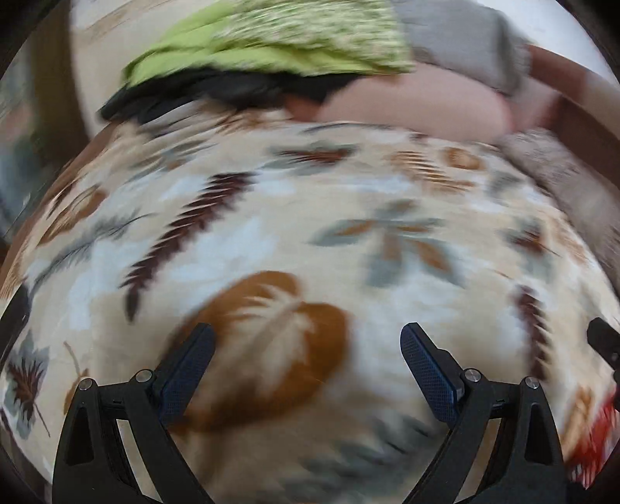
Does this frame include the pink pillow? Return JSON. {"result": true}
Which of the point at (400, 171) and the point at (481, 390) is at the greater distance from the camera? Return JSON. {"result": "point at (400, 171)"}
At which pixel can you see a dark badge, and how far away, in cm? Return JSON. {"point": null, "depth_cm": null}
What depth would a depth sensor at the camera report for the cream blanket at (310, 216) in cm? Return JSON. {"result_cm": 24.4}
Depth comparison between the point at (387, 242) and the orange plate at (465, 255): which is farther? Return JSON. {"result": null}
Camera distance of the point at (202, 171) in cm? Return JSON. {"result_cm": 28.7}
